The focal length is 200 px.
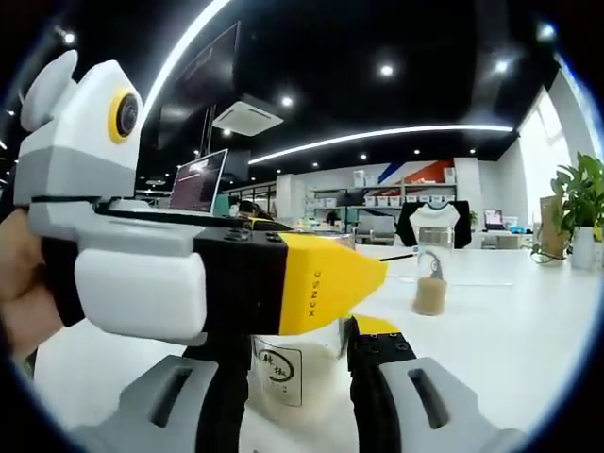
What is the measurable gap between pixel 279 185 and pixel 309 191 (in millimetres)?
851

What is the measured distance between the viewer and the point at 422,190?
167.31 inches

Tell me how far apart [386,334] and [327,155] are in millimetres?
5680

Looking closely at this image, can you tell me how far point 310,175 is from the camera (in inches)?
221.23

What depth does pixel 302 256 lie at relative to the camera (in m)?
0.047

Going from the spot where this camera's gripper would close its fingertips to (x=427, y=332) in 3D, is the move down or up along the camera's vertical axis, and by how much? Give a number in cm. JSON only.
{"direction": "down", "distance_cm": 6.9}

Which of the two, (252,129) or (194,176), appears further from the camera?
(252,129)

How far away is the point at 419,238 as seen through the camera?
24.0cm

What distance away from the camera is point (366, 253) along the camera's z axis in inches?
30.05

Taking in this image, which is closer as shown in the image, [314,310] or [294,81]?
[314,310]

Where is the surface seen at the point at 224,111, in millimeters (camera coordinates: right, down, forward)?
(-1156, -1769, 2551)

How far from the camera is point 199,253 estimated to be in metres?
0.041

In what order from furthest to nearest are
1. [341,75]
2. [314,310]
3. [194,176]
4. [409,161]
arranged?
1. [409,161]
2. [341,75]
3. [194,176]
4. [314,310]

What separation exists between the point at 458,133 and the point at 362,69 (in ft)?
9.465

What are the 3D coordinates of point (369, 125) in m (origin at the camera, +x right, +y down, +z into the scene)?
(1.465, -2.110, 3.576)

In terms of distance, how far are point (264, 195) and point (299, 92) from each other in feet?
11.278

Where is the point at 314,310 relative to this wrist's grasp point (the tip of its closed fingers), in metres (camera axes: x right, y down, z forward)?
(-0.007, -0.033, -0.078)

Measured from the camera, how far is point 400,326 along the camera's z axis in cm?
20.1

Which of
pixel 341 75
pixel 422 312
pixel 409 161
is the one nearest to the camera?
pixel 422 312

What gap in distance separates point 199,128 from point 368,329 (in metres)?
4.307

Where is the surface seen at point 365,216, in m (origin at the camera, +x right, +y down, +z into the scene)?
(1.650, -0.241, 4.740)

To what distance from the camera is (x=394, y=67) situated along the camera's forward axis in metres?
1.804

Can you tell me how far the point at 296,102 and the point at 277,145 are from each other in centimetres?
182.9

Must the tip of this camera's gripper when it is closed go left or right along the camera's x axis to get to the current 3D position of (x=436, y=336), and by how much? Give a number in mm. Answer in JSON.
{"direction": "right", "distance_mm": 144}

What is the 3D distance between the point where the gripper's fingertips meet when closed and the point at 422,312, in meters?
0.193

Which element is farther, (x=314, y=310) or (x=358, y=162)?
(x=358, y=162)

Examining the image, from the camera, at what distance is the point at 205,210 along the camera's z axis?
0.567 meters
